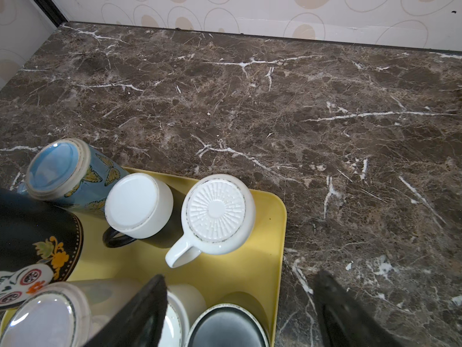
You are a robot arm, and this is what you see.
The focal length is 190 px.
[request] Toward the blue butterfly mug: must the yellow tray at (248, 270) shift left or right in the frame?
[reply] left
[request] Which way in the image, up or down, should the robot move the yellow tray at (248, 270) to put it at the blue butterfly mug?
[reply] up
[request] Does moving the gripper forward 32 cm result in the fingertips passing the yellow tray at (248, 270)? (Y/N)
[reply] Y.
